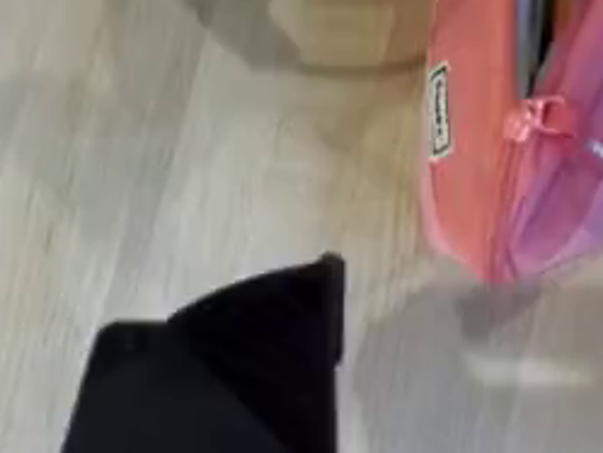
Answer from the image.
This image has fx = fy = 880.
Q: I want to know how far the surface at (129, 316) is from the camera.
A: Close to 42.7 centimeters.
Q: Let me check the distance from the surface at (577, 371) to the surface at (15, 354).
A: About 26.7 centimeters, straight-line.
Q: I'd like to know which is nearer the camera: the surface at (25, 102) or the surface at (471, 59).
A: The surface at (471, 59), I think.
